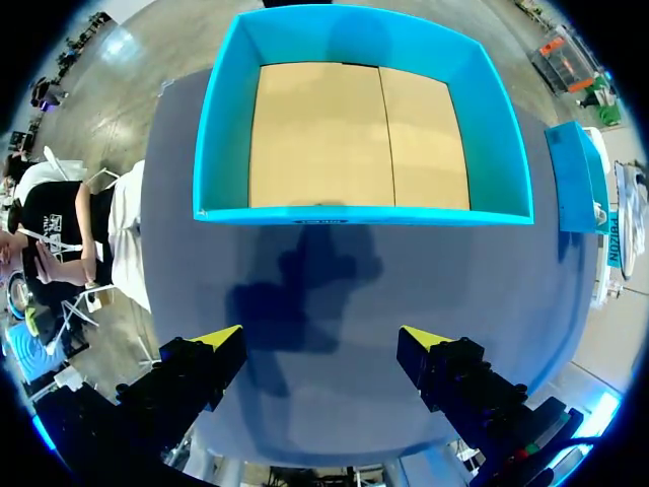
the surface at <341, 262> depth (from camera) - 30.5 centimetres.
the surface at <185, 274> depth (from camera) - 30.3 centimetres.
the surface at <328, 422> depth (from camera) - 33.4 centimetres.
